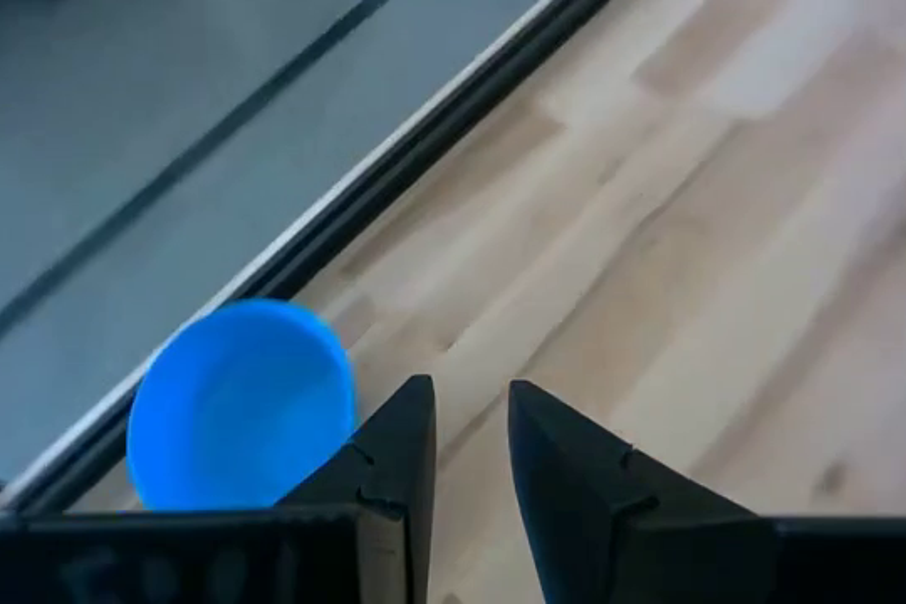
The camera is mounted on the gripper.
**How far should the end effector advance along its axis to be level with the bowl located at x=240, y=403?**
18.0cm or so.

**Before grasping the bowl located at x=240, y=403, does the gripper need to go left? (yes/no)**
yes

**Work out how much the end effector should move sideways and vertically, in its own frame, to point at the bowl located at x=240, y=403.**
It's 11.8cm to the left and 10.5cm down in the gripper's frame.

